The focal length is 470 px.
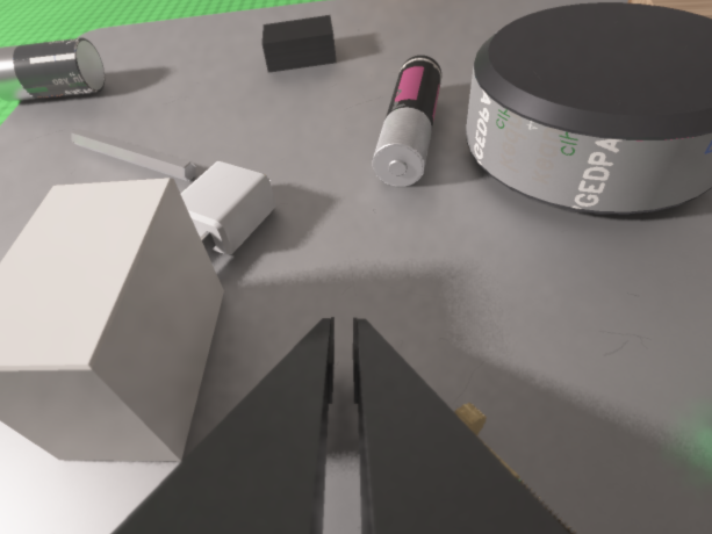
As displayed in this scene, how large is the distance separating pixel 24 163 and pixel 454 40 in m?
0.216

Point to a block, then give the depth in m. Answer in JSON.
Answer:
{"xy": [93, 325], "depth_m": 0.082}

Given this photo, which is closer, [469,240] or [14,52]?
[469,240]

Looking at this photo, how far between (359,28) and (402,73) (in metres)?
0.094

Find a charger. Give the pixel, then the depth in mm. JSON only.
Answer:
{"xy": [228, 206], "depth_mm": 147}

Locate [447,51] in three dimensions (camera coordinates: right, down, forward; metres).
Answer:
(0.046, -0.108, 0.239)

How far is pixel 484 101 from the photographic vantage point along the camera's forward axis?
0.154 meters

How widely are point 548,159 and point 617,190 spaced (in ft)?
0.070

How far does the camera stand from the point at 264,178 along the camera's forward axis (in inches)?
6.16

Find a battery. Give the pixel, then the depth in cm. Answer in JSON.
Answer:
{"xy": [408, 123], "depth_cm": 16.5}

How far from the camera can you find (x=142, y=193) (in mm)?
107

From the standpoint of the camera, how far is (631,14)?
0.169 metres

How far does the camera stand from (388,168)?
165 millimetres

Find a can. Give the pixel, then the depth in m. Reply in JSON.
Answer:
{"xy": [615, 106], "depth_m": 0.132}

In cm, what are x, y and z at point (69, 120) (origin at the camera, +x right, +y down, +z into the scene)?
(-14.2, -7.3, 22.5)

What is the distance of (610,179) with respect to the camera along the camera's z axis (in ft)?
0.458

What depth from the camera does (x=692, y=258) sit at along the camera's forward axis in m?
0.140

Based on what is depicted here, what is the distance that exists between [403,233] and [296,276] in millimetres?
38

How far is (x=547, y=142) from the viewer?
0.140m
